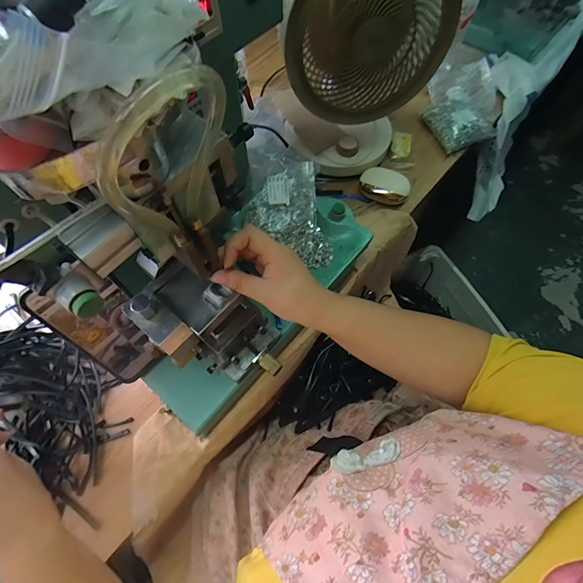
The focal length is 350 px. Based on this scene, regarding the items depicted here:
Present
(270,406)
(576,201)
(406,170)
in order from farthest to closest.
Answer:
(576,201), (406,170), (270,406)

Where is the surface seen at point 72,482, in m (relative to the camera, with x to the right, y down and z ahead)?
(-0.271, 0.237, 0.432)

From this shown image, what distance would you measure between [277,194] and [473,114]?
1.458 ft

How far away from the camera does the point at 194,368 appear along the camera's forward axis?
444 millimetres

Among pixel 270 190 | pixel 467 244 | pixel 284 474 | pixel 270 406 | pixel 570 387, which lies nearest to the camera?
pixel 570 387

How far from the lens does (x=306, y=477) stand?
41.9 centimetres

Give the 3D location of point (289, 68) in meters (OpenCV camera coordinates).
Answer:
(-0.003, -0.297, 0.465)

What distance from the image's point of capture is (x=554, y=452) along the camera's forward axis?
0.244 m

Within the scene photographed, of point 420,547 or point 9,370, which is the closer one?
point 420,547

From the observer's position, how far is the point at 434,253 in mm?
1102

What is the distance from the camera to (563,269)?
4.880 feet

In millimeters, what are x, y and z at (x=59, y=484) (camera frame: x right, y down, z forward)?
(-286, 237, 430)

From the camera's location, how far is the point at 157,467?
0.432m

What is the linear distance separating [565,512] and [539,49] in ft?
3.173

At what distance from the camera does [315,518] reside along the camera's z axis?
0.277m

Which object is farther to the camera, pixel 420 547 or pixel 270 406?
pixel 270 406

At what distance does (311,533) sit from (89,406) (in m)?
0.348

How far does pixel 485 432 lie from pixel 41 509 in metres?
0.369

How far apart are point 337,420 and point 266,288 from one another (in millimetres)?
321

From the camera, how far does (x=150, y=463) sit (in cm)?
43.0

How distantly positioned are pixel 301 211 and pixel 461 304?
32.88 inches

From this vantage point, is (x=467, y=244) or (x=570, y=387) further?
(x=467, y=244)

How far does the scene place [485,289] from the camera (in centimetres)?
144.5
